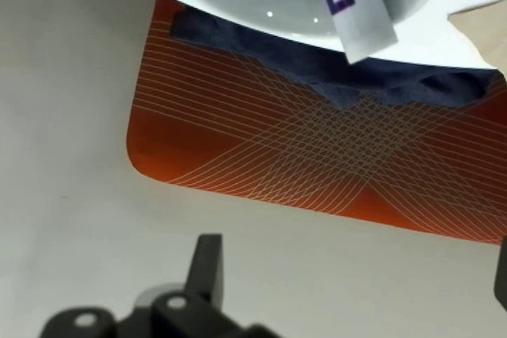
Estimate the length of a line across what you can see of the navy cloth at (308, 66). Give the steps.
True span ≈ 57.5 cm
Edge pixels: (175, 39), (476, 101)
Apparent span = √((476 - 175)² + (101 - 39)²) = 307 px
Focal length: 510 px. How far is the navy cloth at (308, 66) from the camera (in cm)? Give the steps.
Depth = focal length · true span / apparent span = 510 · 57.5 / 307 = 95.5 cm
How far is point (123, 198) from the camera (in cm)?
113.0
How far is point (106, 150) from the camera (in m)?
1.12
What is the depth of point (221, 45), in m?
0.96
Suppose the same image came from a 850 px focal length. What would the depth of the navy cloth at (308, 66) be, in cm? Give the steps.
Depth = focal length · true span / apparent span = 850 · 57.5 / 307 = 159.2 cm
